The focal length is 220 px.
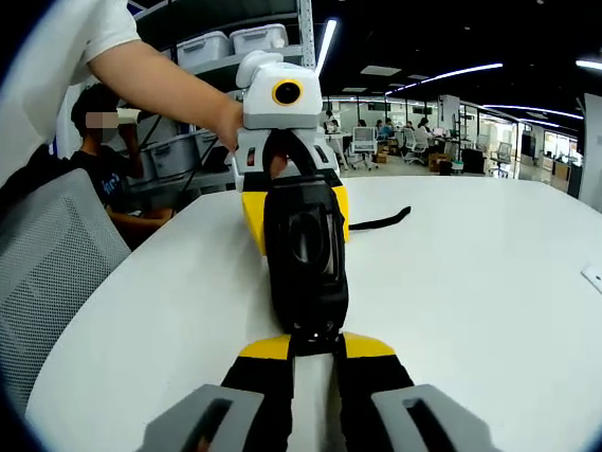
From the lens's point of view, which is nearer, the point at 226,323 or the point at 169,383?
the point at 169,383

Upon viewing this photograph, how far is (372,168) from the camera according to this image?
4065 mm

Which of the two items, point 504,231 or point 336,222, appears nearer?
point 336,222

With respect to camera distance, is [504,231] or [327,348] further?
[504,231]

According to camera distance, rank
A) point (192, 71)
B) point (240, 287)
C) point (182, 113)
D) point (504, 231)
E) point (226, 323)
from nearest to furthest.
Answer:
1. point (226, 323)
2. point (240, 287)
3. point (504, 231)
4. point (182, 113)
5. point (192, 71)

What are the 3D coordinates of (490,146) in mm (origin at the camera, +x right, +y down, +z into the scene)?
(4398, -1914, 3606)

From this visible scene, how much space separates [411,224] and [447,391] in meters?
0.208

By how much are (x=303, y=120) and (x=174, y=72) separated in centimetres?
21.8

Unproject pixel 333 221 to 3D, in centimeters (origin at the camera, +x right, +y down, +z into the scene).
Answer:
(1.7, -0.2, 11.8)

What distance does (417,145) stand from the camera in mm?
4133

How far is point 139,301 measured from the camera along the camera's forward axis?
0.527 feet

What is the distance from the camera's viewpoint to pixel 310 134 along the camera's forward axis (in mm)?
216

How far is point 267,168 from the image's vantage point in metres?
0.196

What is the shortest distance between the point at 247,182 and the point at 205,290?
0.098 m

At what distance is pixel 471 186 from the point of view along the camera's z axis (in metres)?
0.390

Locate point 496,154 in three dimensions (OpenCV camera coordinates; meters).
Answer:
(4.372, -1.672, 3.411)

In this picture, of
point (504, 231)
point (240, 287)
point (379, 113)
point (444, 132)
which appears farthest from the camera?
point (379, 113)

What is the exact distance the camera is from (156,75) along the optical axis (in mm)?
209

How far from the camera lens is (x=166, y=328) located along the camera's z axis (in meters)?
0.133

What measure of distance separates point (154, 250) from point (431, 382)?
0.320 meters

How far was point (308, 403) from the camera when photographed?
84 millimetres

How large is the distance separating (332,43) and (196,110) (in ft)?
13.915

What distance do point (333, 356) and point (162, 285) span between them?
172 millimetres
